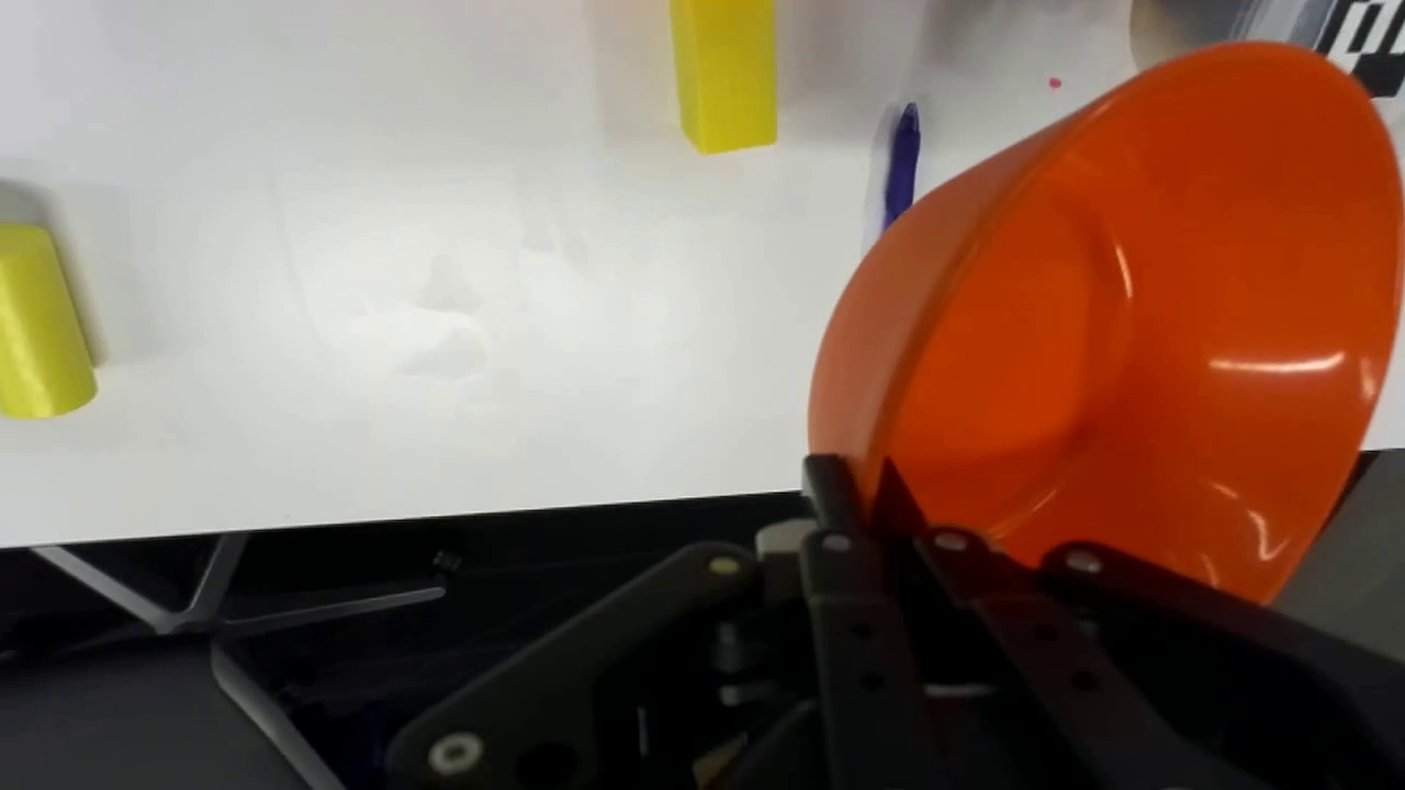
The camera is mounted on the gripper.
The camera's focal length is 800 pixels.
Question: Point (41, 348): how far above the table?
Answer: Its height is 2.8 cm.

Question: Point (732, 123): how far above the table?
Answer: It's 3.0 cm up.

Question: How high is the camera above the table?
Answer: It's 30.8 cm up.

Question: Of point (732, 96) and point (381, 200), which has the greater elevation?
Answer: It's point (732, 96).

